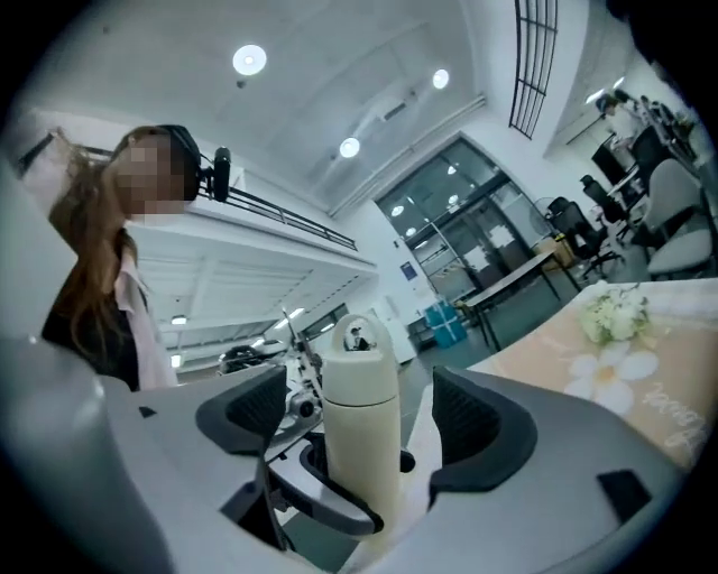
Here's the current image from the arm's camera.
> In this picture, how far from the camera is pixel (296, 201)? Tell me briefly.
3.99 meters from the camera.
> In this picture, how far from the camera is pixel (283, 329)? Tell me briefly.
4.01 meters from the camera.
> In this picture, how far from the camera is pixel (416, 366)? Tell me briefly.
3.09 meters from the camera.
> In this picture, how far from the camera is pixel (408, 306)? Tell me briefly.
4.15 meters from the camera.
